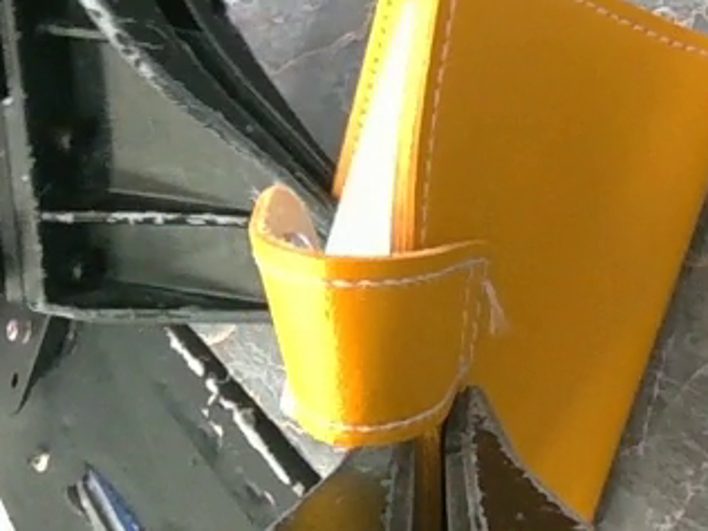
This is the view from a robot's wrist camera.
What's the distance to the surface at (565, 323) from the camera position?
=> 6.1 in
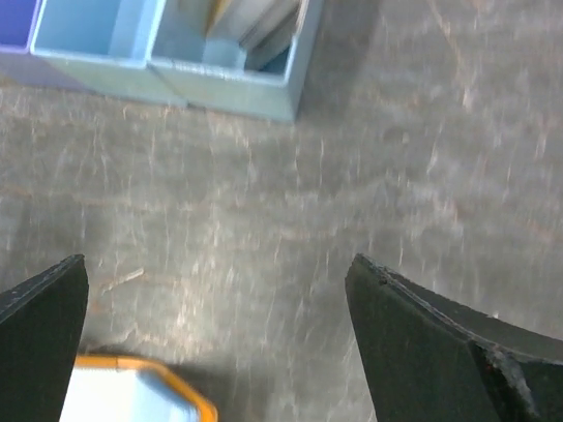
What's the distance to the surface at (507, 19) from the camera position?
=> 10.8 in
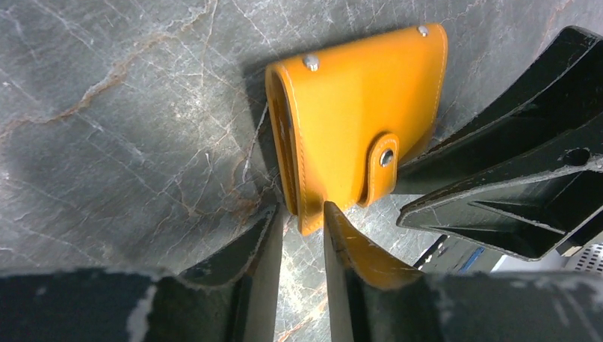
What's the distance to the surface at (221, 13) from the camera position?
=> 4.5 in
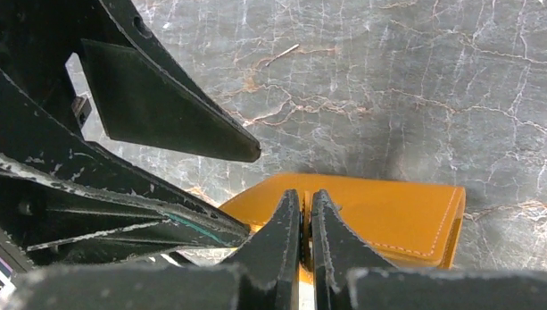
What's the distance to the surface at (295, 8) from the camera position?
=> 10.3 in
